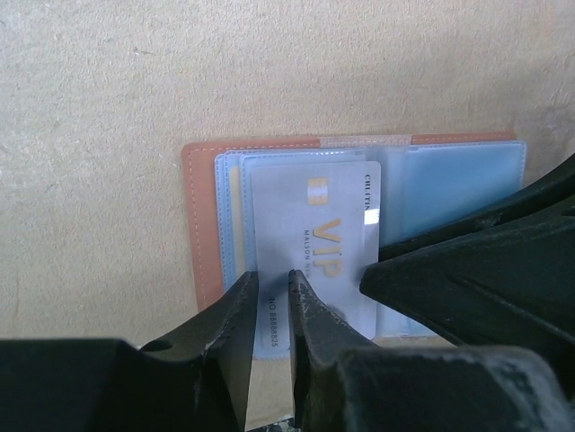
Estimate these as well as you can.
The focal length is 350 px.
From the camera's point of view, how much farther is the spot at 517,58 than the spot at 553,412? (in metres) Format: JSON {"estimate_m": 0.141}
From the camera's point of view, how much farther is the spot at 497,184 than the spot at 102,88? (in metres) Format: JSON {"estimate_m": 0.031}
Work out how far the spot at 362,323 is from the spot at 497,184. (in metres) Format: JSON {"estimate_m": 0.091}
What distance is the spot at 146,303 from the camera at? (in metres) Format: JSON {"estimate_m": 0.154}
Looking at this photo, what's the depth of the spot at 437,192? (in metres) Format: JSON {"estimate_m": 0.162}
